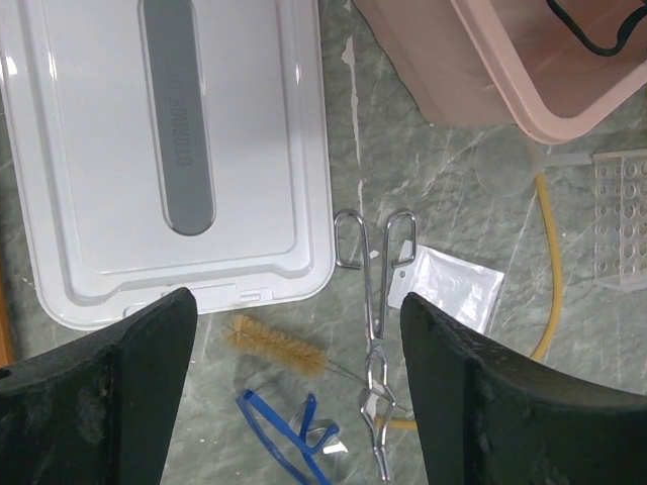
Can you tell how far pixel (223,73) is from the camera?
Roughly 30.9 cm.
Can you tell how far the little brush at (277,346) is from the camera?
Roughly 33.9 cm.
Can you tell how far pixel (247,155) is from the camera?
Roughly 32.0 cm.
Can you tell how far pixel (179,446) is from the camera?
Roughly 34.7 cm.
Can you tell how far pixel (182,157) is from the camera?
Roughly 30.7 cm.
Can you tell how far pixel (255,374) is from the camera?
Roughly 35.8 cm.
